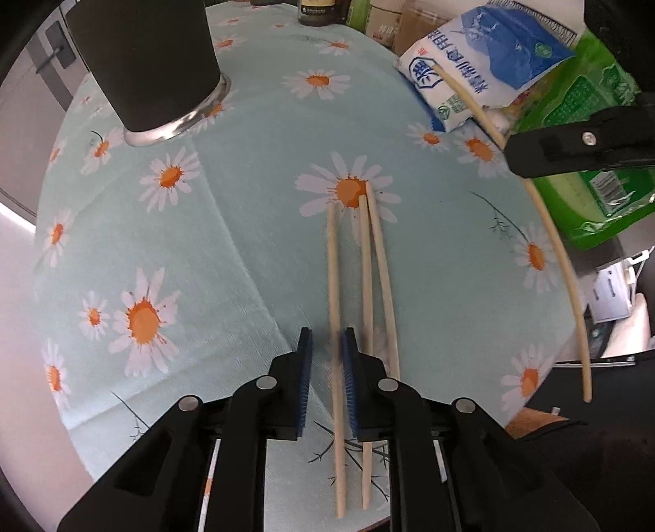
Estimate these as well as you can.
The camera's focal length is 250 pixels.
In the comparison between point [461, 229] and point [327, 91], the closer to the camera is point [461, 229].
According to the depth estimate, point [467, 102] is 8 cm from the camera.
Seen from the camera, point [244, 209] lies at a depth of 15 cm.
